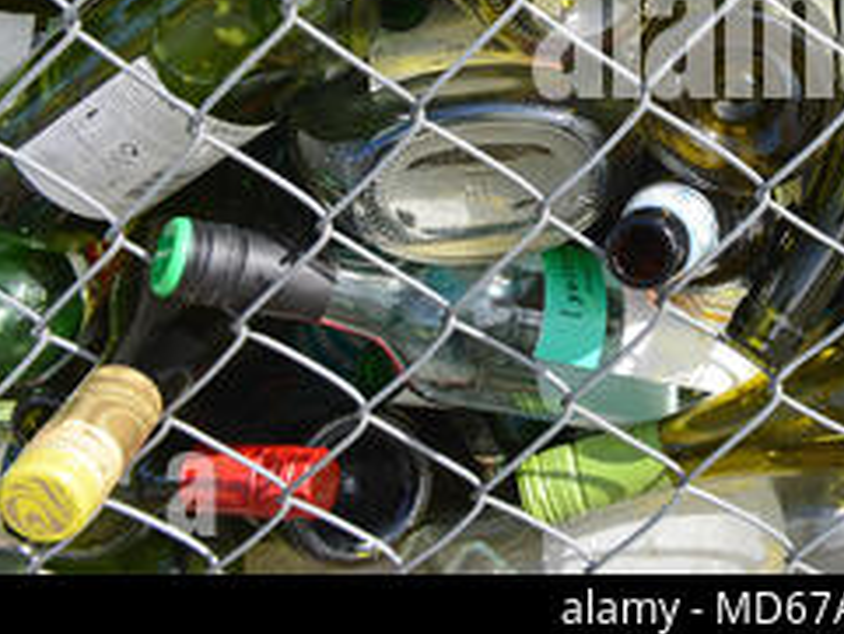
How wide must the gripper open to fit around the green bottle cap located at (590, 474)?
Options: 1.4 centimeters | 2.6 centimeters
2.6 centimeters

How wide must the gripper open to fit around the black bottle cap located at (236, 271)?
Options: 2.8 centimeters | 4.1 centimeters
2.8 centimeters

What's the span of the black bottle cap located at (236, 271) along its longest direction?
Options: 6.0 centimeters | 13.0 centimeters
6.0 centimeters

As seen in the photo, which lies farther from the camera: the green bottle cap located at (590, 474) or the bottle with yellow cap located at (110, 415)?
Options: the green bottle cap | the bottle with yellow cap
the green bottle cap

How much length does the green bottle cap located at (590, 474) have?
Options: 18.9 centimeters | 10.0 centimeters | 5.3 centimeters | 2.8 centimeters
5.3 centimeters

